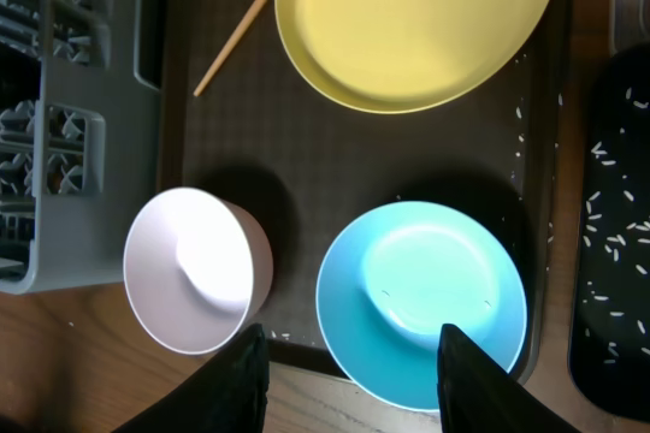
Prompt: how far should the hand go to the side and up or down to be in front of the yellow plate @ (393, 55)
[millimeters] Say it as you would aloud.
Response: right thirty millimetres; up fifty-nine millimetres

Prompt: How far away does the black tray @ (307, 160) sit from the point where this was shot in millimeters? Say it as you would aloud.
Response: two hundred ninety-five millimetres

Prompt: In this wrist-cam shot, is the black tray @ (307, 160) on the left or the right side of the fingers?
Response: left

